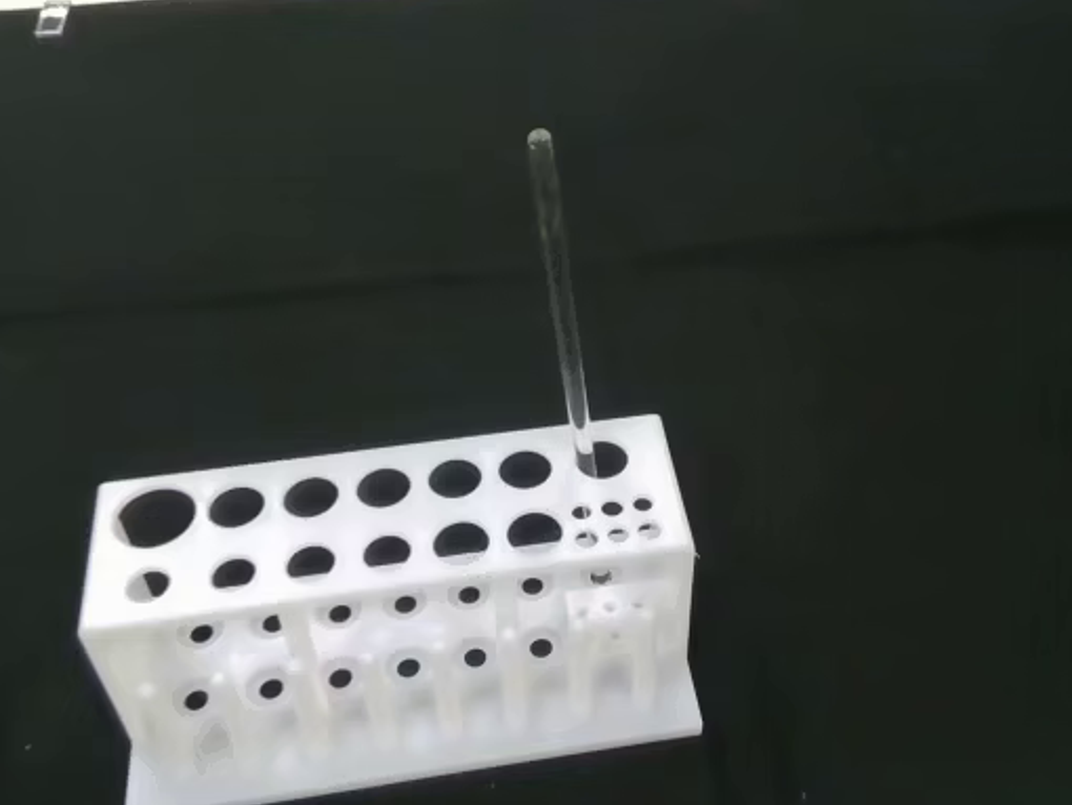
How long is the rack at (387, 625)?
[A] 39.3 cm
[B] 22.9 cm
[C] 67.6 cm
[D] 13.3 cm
[B] 22.9 cm
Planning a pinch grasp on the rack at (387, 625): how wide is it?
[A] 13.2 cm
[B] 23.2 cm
[A] 13.2 cm
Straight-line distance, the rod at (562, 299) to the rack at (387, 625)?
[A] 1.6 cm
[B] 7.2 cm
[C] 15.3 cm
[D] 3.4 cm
[C] 15.3 cm
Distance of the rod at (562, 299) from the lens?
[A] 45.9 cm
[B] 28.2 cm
[A] 45.9 cm
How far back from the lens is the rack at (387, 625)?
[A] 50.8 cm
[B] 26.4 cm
[A] 50.8 cm
